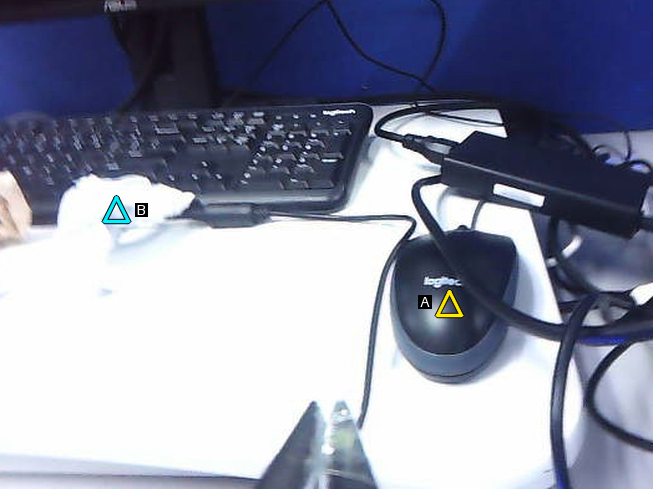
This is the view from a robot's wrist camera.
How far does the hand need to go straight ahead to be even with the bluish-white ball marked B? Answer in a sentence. I'd say 9.9 in.
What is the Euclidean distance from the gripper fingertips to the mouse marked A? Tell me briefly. Roughly 6.5 in.
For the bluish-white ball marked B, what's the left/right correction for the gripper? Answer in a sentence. It's 6.8 in to the left.
